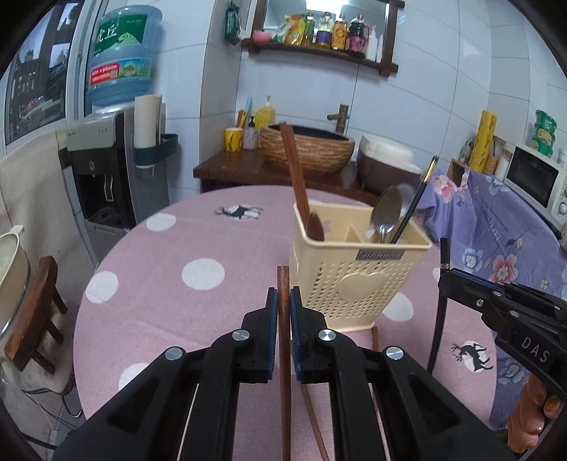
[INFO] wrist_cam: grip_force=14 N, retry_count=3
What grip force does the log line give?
The log line gives a grip force of 14 N.
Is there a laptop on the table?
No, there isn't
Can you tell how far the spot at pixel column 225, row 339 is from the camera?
about 0.075 m
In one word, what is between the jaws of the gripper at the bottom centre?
Chopstick
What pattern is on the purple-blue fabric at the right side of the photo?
Flowers
